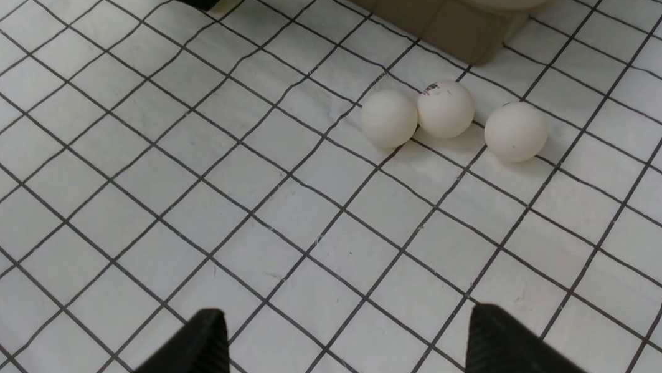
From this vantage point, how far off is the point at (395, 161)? Approx. 39.6 centimeters.
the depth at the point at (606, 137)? Approx. 40.4 centimeters.
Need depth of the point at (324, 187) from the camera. Approx. 38.7 centimeters.
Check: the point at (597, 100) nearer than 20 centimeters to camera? No.
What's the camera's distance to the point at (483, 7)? Approx. 35.1 centimeters.
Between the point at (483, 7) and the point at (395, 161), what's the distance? Approx. 11.3 centimeters.
